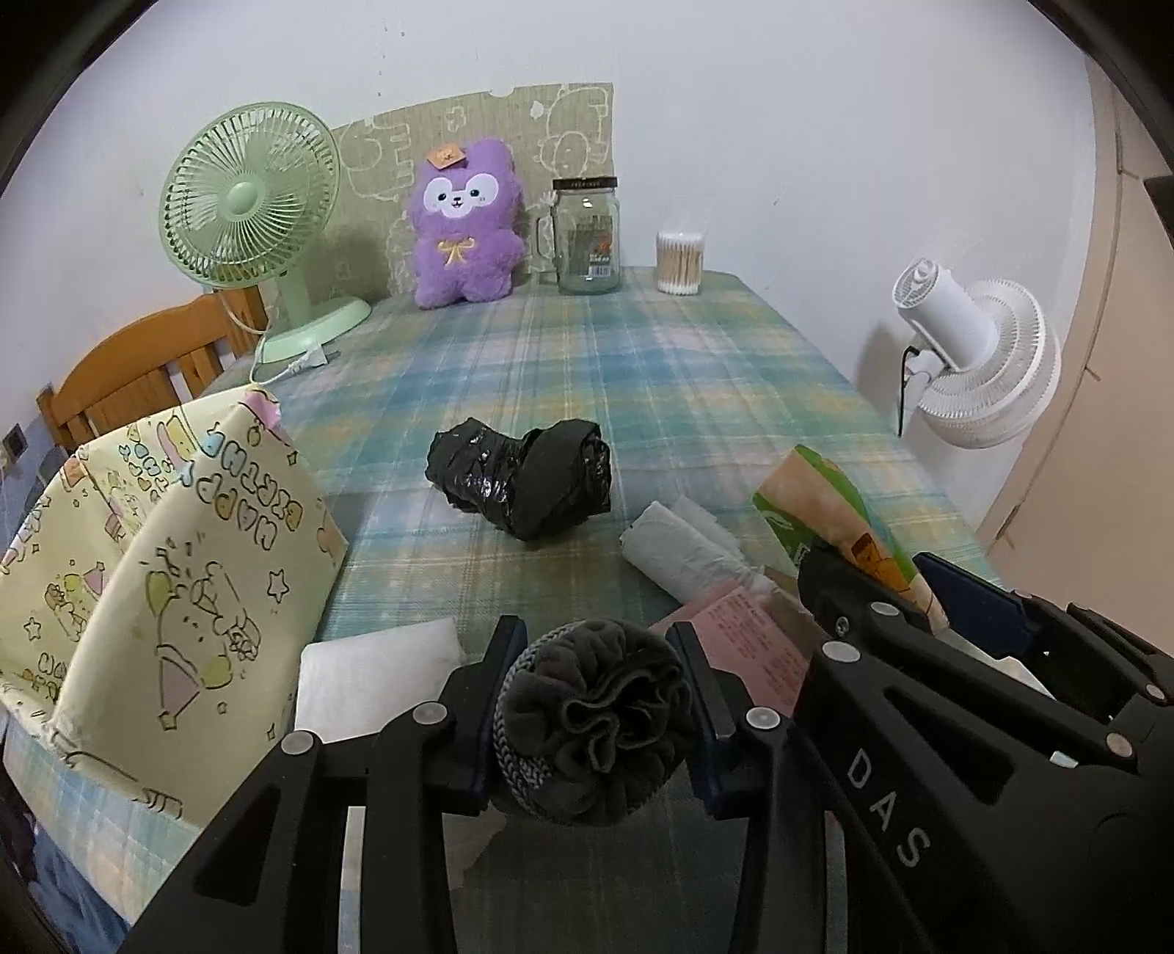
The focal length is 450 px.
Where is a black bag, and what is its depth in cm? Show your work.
Pixel: (540, 485)
Edge pixels: (517, 538), (518, 439)
Apparent span = √((518 - 517)² + (538 - 439)²) = 99 px
Real span ≈ 4.4 cm
Distance from the camera = focal length × real span / apparent span = 450 × 4.4 / 99 = 20.0 cm
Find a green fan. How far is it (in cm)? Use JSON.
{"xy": [254, 233], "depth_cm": 29.6}
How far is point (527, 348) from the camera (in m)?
0.36
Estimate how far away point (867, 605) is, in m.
0.09
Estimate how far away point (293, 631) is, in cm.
14.7
